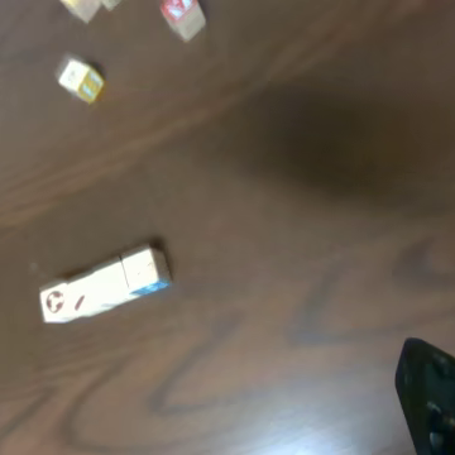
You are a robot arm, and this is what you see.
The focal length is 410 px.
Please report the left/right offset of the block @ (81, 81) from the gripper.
left 11.1 cm
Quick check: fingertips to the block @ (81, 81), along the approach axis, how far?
~37.4 cm
